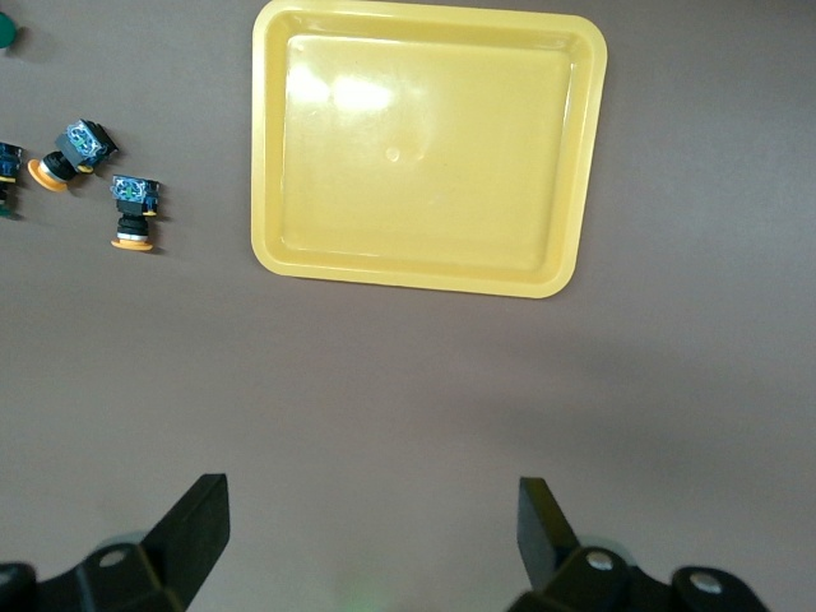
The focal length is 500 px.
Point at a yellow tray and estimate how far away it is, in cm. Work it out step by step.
Pixel: (423, 134)
Edges: (252, 133), (591, 159)
Size in the image = sqrt((591 - 252)^2 + (159 - 133)^2) = 340 px
Real size ≈ 33.5 cm
Depth = focal length * real size / size in the image = 500 * 33.5 / 340 = 49.3 cm
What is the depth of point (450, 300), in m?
0.542
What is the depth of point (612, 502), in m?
0.585
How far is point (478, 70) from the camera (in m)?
0.487
